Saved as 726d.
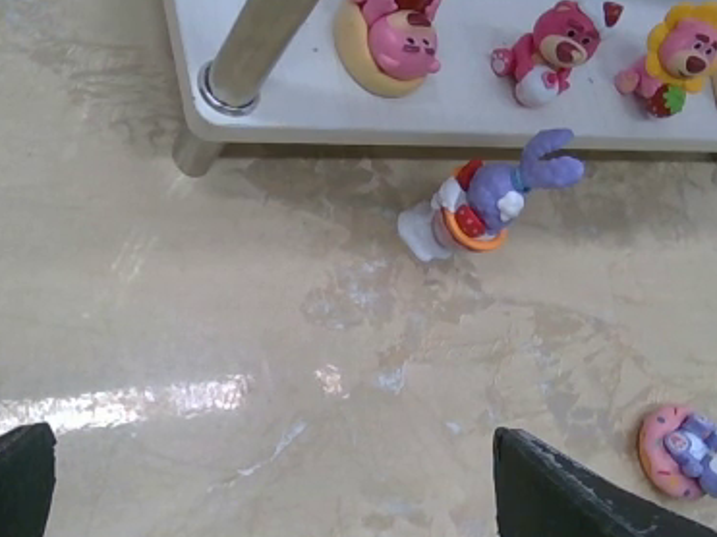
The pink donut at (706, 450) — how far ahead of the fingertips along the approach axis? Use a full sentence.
The fingertips would draw even with the pink donut at (706, 450) after a forward move of 17.0 centimeters.
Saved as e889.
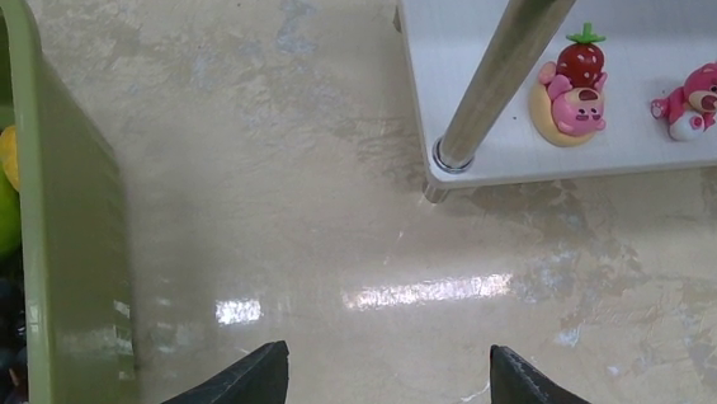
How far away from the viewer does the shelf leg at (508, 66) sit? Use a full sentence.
In this image, the depth of the shelf leg at (508, 66) is roughly 24.0 centimeters.
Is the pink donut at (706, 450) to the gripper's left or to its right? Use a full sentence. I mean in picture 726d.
Relative to the end effector, the pink donut at (706, 450) falls on the right.
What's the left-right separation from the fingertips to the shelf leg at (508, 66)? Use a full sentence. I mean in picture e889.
Centering the tool tip on the shelf leg at (508, 66) calls for a sideways translation of 5.5 centimeters to the right.
